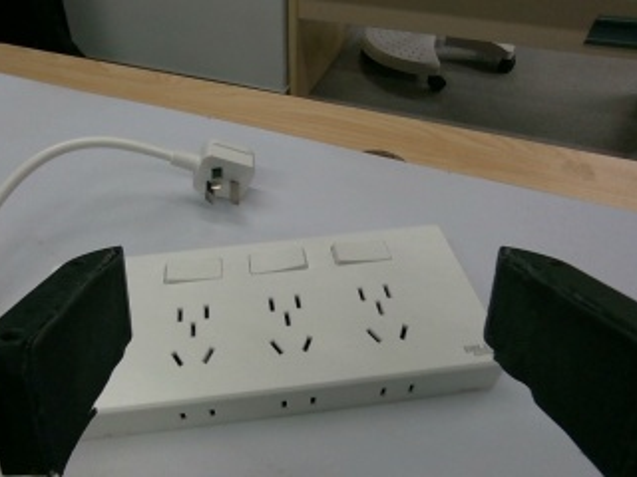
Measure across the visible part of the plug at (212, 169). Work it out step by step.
Physical size ≈ 3.8 cm
Opposite edges: (210, 201), (215, 142)
Apparent size = √((215 - 210)² + (201 - 142)²) = 59 px
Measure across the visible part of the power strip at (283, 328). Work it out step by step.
Physical size ≈ 8.7 cm
Opposite edges: (273, 242), (293, 412)
Apparent size = √((293 - 273)² + (412 - 242)²) = 171 px
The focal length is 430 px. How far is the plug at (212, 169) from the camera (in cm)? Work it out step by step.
Depth = focal length · physical size / apparent size = 430 · 3.8 / 59 = 27.7 cm
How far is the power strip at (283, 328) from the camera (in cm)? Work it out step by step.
Depth = focal length · physical size / apparent size = 430 · 8.7 / 171 = 21.9 cm
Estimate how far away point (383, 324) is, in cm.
19.8
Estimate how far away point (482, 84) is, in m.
1.725
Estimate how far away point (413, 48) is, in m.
1.716
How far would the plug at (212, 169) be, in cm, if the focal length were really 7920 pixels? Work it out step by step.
Depth = focal length · physical size / apparent size = 7920 · 3.8 / 59 = 510.1 cm
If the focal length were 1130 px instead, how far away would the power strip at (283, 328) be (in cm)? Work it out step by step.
Depth = focal length · physical size / apparent size = 1130 · 8.7 / 171 = 57.5 cm
